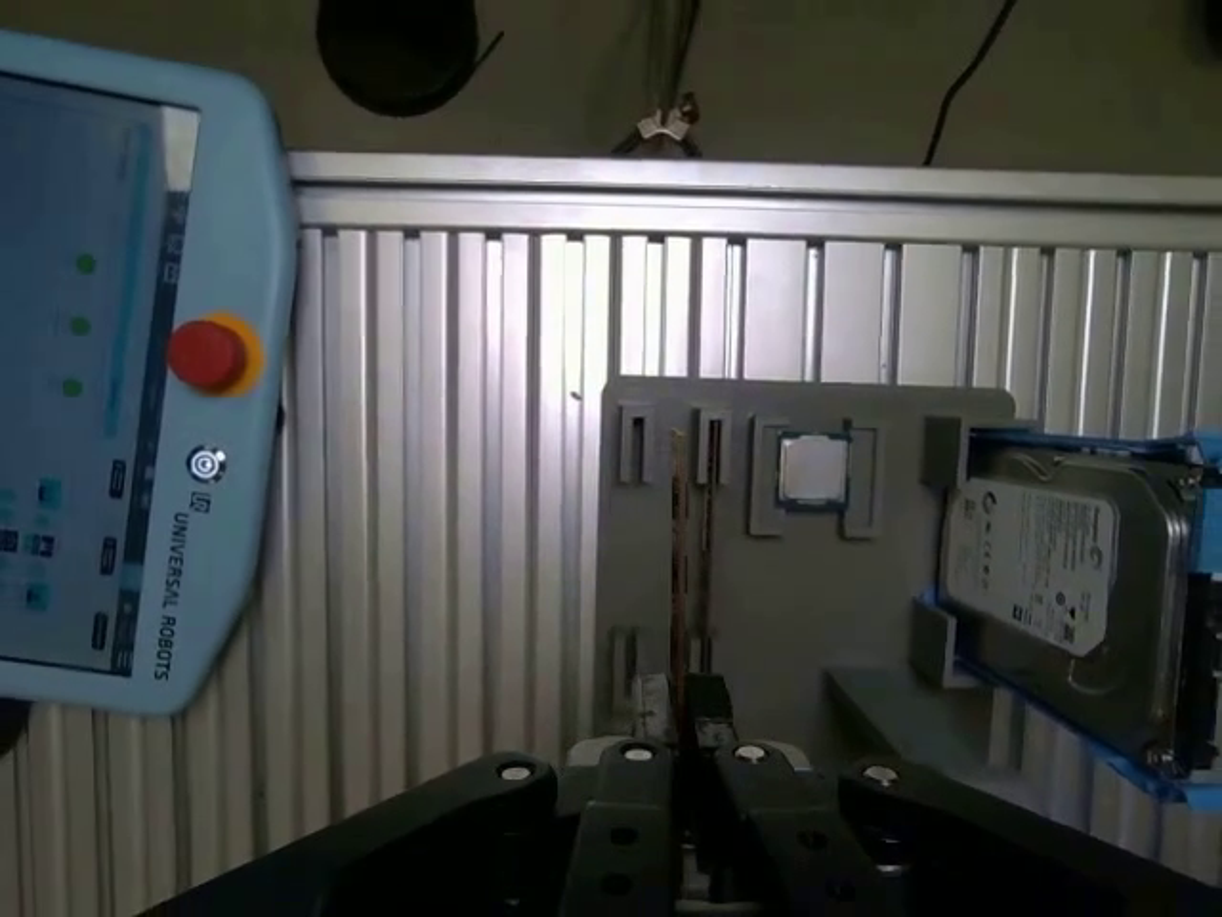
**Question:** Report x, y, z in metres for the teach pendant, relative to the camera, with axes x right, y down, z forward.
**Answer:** [-0.224, -0.038, 0.337]

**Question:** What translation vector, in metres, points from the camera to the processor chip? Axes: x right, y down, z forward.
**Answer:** [0.096, 0.000, 0.361]

